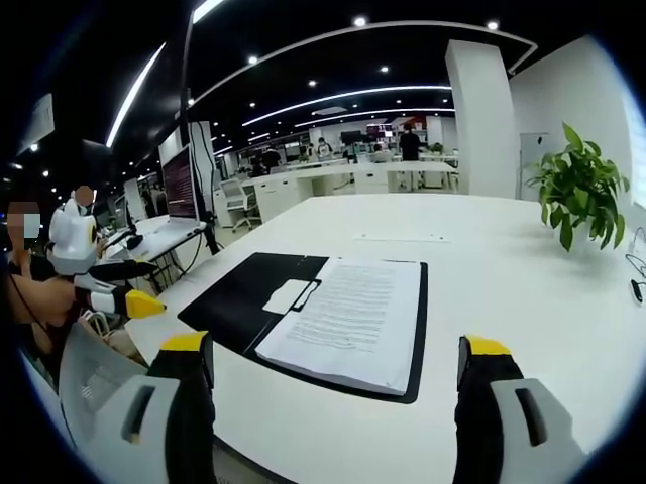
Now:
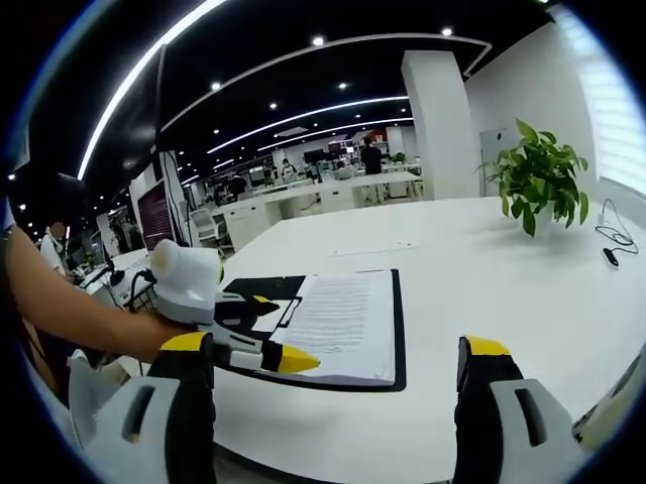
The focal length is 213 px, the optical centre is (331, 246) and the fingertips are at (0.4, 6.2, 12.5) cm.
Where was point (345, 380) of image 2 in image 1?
[354, 383]
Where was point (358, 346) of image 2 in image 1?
[373, 345]
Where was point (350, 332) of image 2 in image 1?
[367, 327]
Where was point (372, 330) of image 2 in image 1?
[391, 328]
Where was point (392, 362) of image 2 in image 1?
[406, 369]
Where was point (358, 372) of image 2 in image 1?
[369, 376]
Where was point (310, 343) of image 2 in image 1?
[322, 334]
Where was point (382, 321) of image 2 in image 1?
[403, 319]
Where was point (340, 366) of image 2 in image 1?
[351, 366]
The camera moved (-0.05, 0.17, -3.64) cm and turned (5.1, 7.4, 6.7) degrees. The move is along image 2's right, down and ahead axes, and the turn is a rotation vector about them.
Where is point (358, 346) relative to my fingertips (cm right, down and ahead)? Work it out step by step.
In image 1: (373, 345)
Lens distortion: small
Without the rotation = (373, 345) rotated by (-5.1, -7.4, -6.7) degrees = (359, 362)
Shift in y = 362 - 346 = 16 px
Pixels from centre = 362 - 246 = 116 px
Depth = (focal length × move down - pixels from centre × move ahead) / shift = (213 × 0.17 - 116 × (-3.64)) / 16 = (36.21 - (-422.24)) / 16 = 458.45 / 16 = 28.7 cm
Right of the camera ≈ 4.0 cm
Down from the camera ≈ 14.7 cm
Offset = (right, down, depth) - fingertips = (4.0, 14.7, 28.7) - (0.4, 6.2, 12.5) = (3.6, 8.5, 16.2) cm
Would closing now pinch that exact spot? no
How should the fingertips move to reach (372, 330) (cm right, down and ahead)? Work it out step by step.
In image 1: (391, 328)
Lens distortion: too large to triangulate
Depth by eye ≈ 31.9 cm
Right of the camera ≈ 6.6 cm
Down from the camera ≈ 13.4 cm
Offset = (right, down, depth) - fingertips = (6.6, 13.4, 31.9) - (0.4, 6.2, 12.5) = (6.2, 7.2, 19.4) cm
Would closing now pinch that exact spot? no
